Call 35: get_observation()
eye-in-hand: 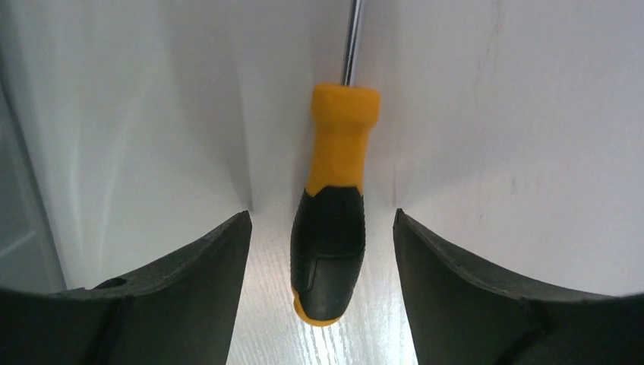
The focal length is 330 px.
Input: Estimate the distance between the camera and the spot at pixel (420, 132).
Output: 5.5 in
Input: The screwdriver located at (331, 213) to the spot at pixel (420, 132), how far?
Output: 2.1 in
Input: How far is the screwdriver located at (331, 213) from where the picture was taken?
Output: 5.0 in
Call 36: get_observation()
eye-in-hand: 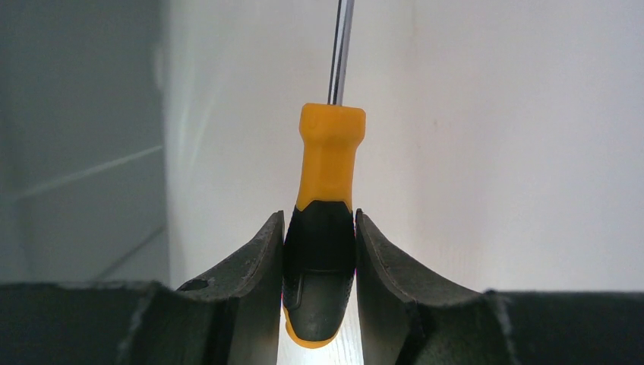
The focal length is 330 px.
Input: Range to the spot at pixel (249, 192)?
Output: 11.2 in
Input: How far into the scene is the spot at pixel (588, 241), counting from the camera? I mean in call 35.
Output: 6.4 in
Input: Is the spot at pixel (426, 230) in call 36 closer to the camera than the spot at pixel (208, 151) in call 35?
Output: no
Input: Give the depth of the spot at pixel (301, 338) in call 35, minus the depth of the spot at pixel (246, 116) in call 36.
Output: -3.0 in
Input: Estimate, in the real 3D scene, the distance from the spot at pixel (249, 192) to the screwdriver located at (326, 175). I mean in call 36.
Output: 6.9 in
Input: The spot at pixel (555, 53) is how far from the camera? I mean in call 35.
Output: 5.0 in
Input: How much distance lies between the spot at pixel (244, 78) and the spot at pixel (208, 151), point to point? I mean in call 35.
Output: 1.4 in
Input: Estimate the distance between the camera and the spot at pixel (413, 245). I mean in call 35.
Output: 4.5 in
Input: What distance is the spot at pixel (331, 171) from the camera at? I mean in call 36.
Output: 4.8 in
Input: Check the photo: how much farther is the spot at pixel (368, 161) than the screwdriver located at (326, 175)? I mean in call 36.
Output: 5.9 in
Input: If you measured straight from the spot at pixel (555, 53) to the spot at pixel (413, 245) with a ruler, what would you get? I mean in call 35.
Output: 3.7 in
